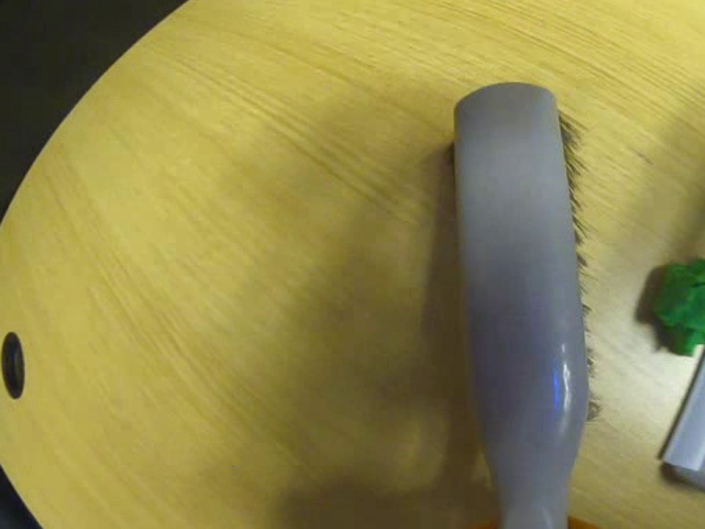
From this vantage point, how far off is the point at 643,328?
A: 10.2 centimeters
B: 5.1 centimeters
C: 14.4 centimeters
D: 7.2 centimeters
C

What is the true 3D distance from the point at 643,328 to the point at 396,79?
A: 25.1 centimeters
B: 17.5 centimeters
B

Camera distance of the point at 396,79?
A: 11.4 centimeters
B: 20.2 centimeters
B

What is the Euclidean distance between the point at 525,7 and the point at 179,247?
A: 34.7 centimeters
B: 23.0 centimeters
B

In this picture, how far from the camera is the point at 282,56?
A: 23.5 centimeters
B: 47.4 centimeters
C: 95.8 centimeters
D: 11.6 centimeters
A

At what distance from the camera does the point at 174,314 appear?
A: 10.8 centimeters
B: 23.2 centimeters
B

